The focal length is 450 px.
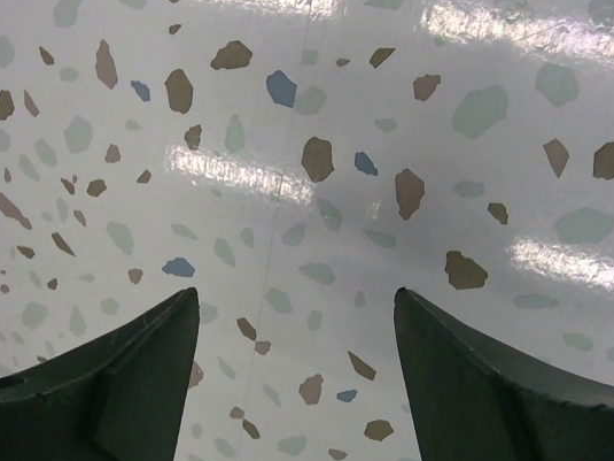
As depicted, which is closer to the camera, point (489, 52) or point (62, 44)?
point (489, 52)

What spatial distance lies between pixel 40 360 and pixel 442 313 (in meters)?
0.287

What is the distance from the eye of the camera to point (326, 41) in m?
0.179

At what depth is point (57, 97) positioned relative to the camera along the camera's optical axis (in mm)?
226

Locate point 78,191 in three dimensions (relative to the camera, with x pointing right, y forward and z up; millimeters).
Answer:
(-123, 241, 21)

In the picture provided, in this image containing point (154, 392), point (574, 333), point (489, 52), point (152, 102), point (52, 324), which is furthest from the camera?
point (52, 324)

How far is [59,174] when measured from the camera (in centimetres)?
24.1

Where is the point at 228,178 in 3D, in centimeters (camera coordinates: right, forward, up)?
(-3.6, 21.0, 2.4)

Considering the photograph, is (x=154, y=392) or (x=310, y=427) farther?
(x=310, y=427)

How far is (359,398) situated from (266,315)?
63 mm

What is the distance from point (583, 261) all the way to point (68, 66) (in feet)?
0.804

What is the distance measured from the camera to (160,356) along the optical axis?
0.344ft

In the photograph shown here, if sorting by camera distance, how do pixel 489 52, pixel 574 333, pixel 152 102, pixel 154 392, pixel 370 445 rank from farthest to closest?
pixel 370 445
pixel 152 102
pixel 574 333
pixel 489 52
pixel 154 392

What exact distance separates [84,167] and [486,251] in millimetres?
200

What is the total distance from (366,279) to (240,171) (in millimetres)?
76

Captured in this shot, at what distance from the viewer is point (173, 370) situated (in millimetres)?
116

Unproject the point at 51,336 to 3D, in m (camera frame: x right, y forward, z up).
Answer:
(-0.166, 0.286, -0.068)

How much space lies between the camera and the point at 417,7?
165 mm

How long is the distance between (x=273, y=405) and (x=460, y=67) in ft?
0.621

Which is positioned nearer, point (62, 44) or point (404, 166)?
point (404, 166)

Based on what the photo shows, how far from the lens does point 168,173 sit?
0.219 meters

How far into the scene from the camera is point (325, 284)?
8.34 inches

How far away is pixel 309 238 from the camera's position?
20.7 cm
